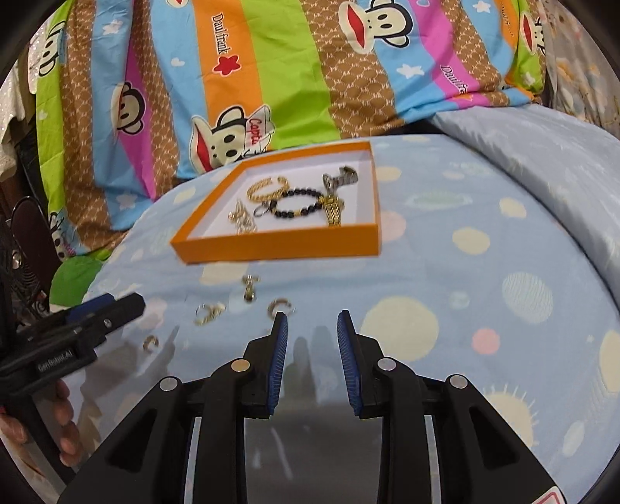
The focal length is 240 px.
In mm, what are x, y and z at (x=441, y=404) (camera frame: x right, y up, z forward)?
(44, -48, 61)

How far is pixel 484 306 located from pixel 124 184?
768mm

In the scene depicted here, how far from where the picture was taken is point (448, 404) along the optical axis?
0.186ft

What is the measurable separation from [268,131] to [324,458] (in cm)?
56.5

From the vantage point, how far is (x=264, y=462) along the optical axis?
0.096 m

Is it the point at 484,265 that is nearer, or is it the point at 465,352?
the point at 465,352

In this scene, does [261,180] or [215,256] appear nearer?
[215,256]

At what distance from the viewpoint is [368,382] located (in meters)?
0.071

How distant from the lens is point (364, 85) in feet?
1.367

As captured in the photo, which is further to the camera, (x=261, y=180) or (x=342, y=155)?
(x=261, y=180)

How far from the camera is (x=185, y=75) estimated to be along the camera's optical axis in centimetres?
39.4

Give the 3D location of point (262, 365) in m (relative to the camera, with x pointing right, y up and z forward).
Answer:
(-0.017, -0.037, 0.079)

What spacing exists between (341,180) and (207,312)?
0.689 feet

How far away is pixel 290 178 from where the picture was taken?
33.1cm

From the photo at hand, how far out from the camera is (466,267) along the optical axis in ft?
0.509

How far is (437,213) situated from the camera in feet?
0.678

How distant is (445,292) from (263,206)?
0.745ft

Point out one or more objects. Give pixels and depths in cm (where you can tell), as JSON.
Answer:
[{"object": "folded pale blue cover", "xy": [543, 163]}, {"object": "watch", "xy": [334, 207], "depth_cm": 23.7}, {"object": "ring", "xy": [278, 307]}]
